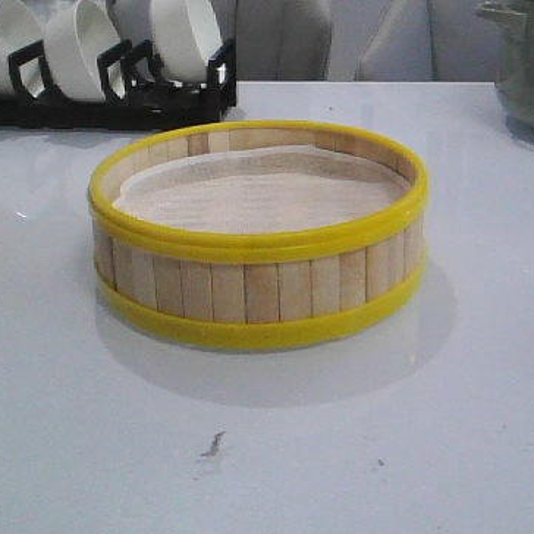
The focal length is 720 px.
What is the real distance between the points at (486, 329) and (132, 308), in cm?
20.7
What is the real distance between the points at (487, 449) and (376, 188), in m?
0.240
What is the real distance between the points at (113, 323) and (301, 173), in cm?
20.4
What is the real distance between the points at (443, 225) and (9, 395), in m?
0.328
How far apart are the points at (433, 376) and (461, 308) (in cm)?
7.4
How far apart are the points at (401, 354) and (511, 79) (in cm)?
42.0
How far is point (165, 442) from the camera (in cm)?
34.0
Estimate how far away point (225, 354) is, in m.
0.401
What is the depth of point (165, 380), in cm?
38.2
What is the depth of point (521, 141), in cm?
73.9
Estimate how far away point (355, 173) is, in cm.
55.4
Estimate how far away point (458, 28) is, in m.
1.083
